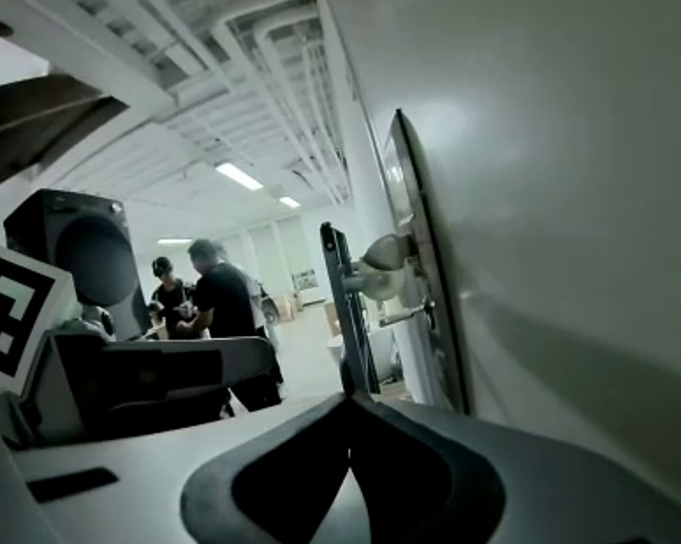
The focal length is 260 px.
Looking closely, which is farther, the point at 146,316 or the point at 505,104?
the point at 146,316

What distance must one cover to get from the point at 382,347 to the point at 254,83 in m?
2.294

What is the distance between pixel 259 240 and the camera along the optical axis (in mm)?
5267

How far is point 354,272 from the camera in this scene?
671 millimetres

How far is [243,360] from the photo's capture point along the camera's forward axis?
153mm

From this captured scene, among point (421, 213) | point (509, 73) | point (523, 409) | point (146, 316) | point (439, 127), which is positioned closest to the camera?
point (509, 73)

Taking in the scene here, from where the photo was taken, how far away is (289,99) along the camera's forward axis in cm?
174.3

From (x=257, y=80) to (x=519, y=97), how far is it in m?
1.883

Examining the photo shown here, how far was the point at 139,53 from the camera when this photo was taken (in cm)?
113.7

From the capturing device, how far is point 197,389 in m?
0.130

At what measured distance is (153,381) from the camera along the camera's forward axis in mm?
116

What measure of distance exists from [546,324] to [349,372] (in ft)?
2.319

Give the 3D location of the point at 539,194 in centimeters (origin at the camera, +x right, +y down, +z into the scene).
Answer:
(7.6, -3.0, 8.5)

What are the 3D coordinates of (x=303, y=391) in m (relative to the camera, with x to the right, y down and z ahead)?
(-0.378, 1.211, 2.567)

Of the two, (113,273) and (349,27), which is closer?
(349,27)

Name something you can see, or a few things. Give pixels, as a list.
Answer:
- lock (407, 270)

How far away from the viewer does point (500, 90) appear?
0.085 meters

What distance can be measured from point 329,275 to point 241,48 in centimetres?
141.7
